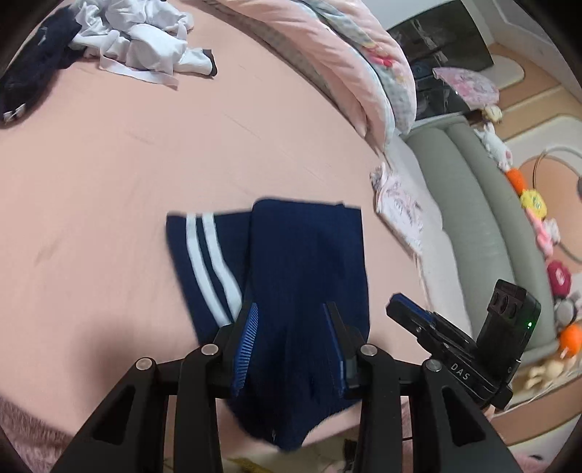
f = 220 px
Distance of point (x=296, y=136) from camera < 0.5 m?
Yes
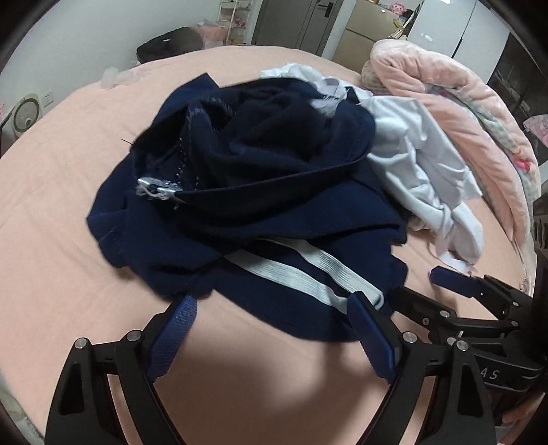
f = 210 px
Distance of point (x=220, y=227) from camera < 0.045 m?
No
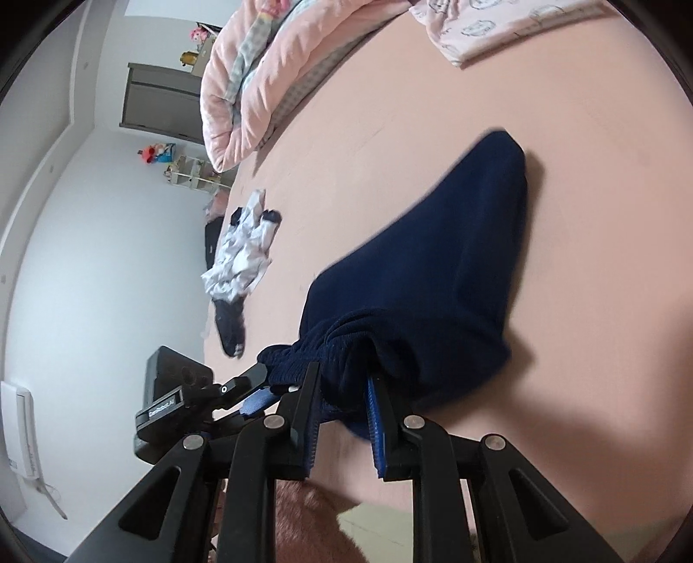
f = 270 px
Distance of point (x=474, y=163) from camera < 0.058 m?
No
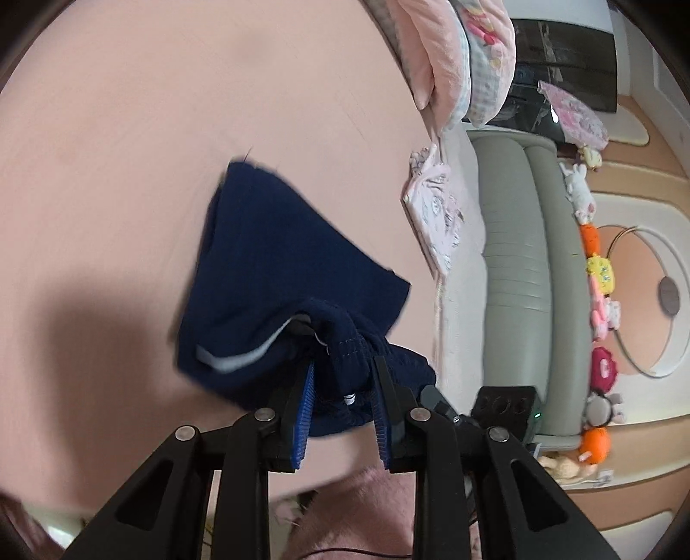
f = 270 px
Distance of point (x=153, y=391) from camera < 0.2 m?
Yes
